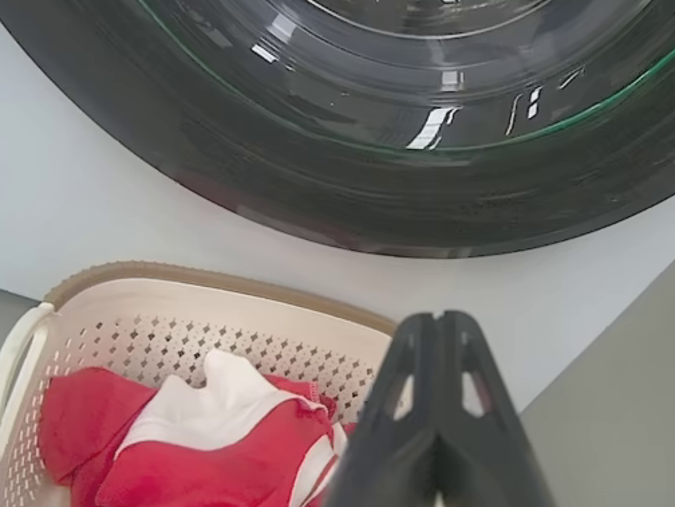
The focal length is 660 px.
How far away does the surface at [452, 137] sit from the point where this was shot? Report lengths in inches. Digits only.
15.5
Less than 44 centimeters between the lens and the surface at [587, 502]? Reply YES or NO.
NO
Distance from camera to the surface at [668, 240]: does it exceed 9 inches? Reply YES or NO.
YES
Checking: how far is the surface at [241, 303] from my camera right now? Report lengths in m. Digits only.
0.518
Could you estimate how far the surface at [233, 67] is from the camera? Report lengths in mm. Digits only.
382
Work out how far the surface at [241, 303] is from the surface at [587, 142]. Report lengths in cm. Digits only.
28.3
